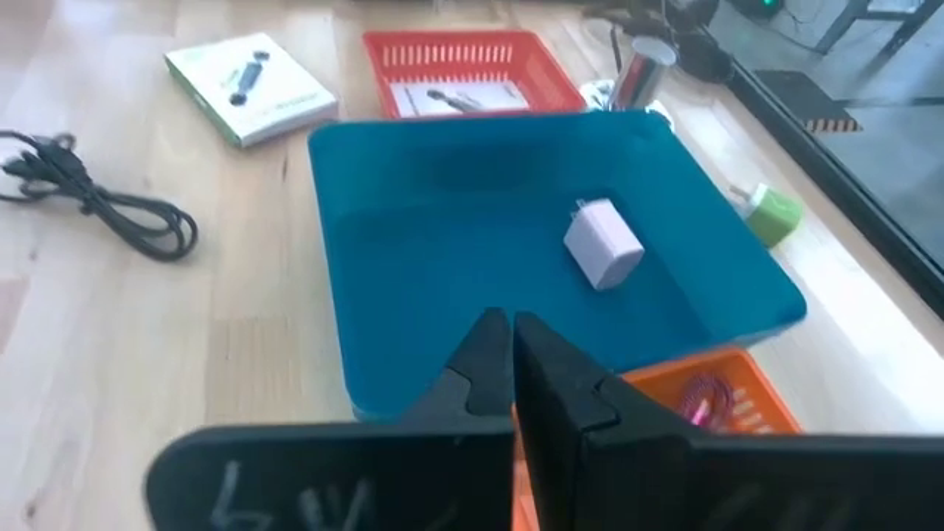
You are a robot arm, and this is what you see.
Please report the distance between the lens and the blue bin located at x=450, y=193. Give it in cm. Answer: Approximately 35.7 cm.
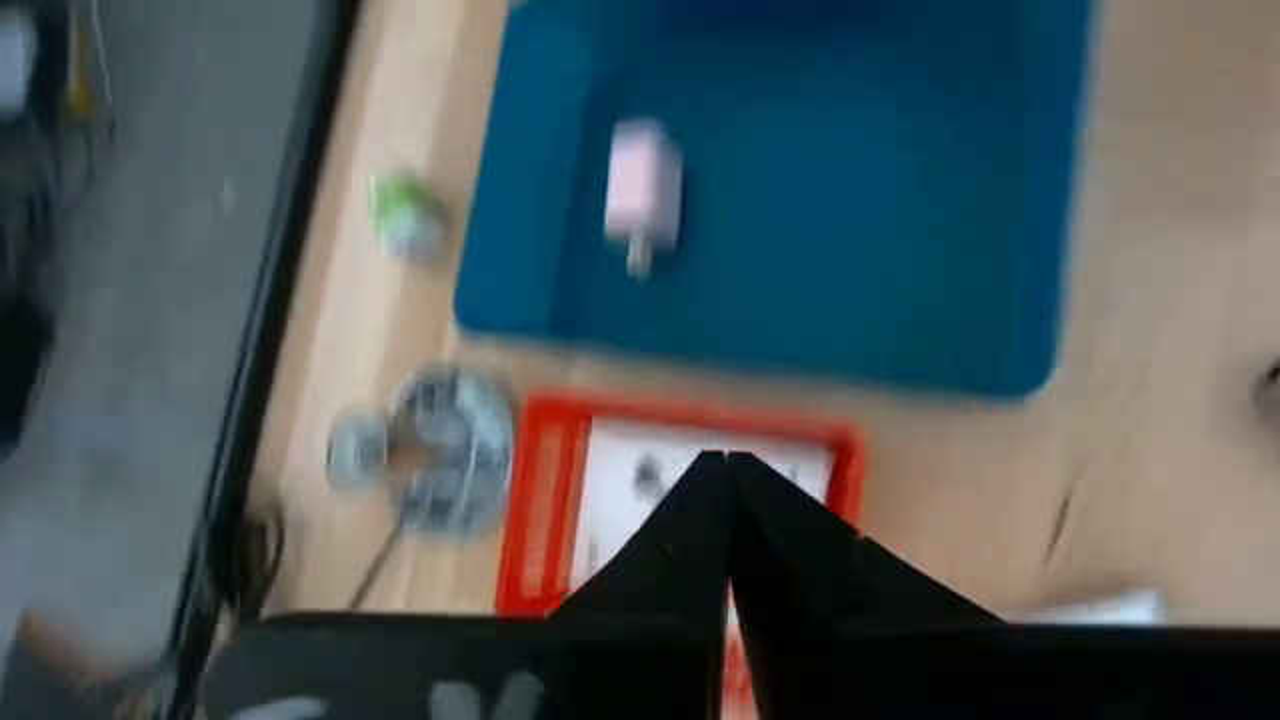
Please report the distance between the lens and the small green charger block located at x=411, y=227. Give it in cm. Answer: Approximately 38.8 cm.
